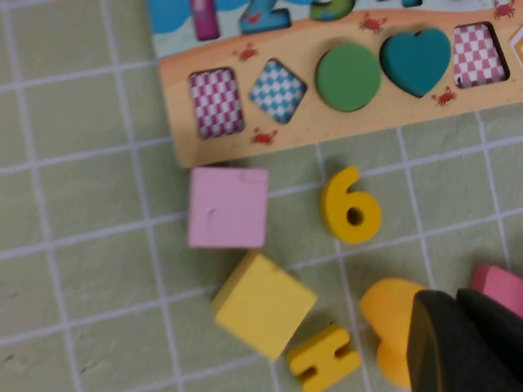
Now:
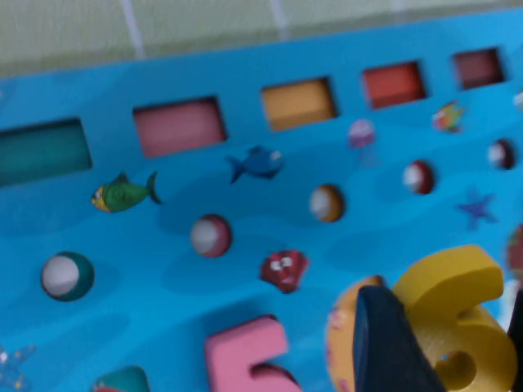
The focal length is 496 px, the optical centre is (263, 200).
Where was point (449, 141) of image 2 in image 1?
out of view
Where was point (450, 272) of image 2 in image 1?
out of view
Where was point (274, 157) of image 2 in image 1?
out of view
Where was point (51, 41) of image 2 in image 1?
out of view
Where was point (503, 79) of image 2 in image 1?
out of view
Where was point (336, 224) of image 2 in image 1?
out of view
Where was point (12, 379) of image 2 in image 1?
out of view
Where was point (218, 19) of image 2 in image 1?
out of view
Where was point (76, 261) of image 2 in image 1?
out of view
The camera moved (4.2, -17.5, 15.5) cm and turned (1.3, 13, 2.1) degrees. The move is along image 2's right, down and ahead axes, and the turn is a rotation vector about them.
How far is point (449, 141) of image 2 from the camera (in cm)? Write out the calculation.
In image 1: out of view, so can't triangulate
Depth ≈ 17.4 cm
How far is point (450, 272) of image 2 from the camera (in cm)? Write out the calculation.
In image 1: out of view, so can't triangulate
Depth ≈ 10.5 cm
